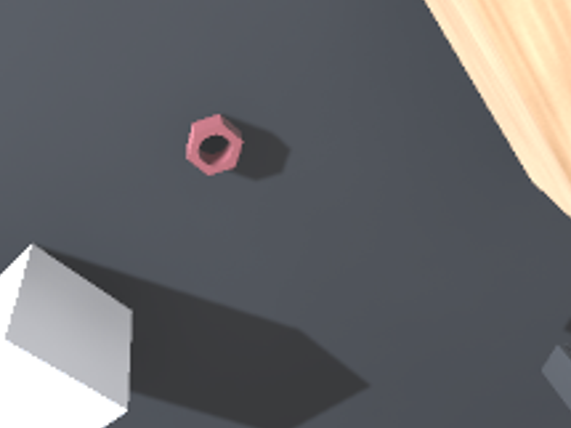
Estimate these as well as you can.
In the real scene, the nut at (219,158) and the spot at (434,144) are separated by two inches, point to point.
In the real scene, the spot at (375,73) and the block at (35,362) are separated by four inches, point to point.
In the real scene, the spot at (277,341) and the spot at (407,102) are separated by four inches, point to point.
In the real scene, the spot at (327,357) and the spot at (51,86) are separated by five inches, point to point.
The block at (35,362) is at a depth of five inches.
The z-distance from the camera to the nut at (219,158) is six inches.
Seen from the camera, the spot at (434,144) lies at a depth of seven inches.
